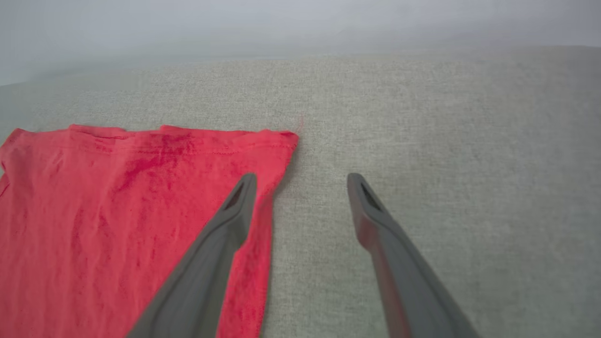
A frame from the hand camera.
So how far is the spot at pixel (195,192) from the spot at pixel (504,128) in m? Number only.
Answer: 0.266
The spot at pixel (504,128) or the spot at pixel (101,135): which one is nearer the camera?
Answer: spot at pixel (504,128)
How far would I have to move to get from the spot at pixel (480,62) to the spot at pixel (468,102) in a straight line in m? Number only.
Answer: 0.055
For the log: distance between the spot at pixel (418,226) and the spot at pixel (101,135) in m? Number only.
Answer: 0.319
